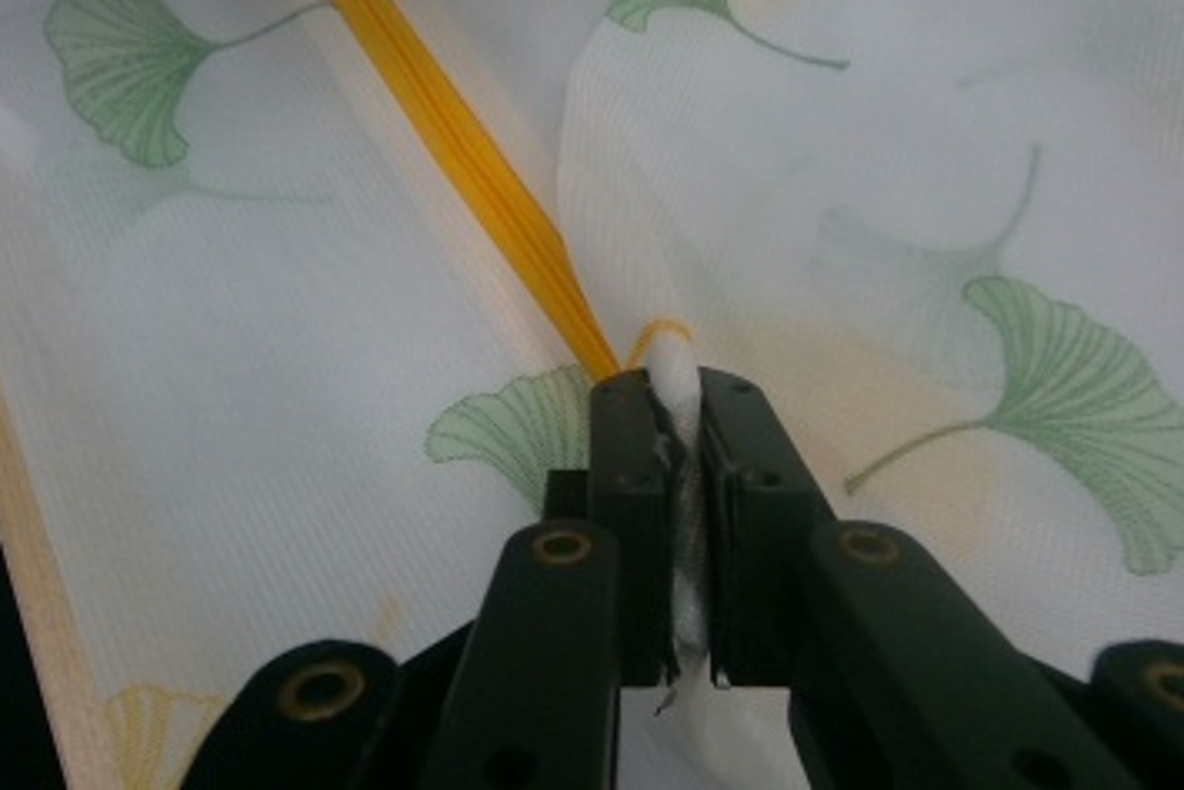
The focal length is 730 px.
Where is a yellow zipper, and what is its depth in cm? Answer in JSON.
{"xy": [465, 151], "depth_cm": 14.7}
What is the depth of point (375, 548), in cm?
11.5
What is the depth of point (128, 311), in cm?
13.3
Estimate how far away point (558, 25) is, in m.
0.163
